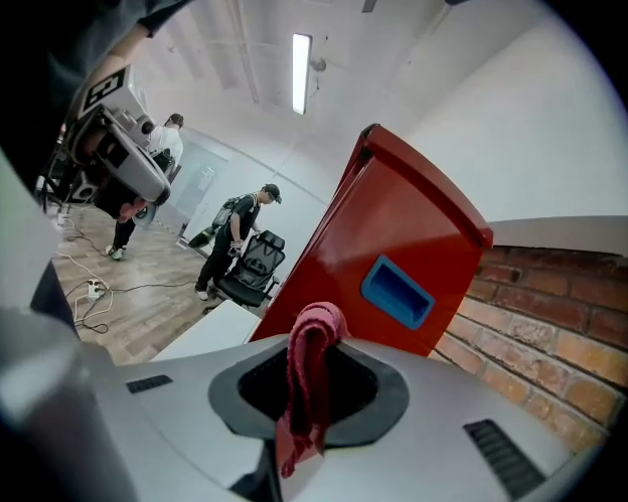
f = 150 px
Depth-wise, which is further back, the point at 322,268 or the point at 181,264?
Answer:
It would be the point at 181,264.
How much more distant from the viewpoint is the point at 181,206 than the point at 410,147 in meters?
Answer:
Roughly 2.11 metres.
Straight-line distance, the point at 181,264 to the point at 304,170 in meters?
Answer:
The distance is about 2.38 metres.
